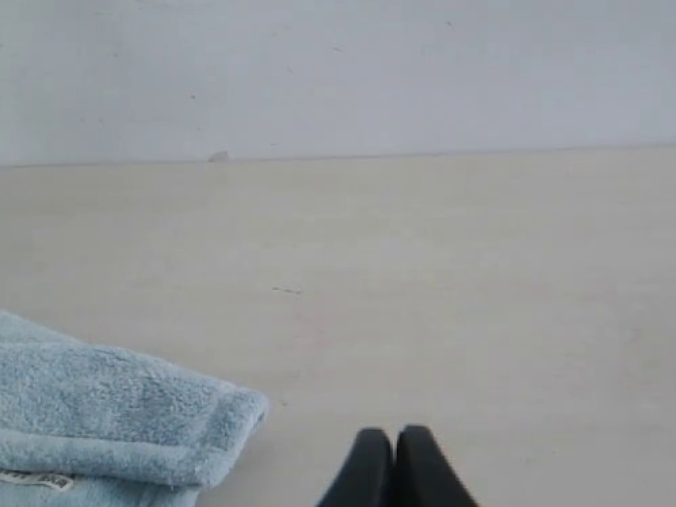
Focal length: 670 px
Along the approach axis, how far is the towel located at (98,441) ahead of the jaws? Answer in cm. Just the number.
18.5
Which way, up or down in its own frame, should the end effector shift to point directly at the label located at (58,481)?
down
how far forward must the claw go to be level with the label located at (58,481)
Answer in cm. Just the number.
17.2
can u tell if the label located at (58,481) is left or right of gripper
left
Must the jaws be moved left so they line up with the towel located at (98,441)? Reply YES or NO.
YES
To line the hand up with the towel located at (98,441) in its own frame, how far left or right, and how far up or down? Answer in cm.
14.5 to the left / 10.9 down
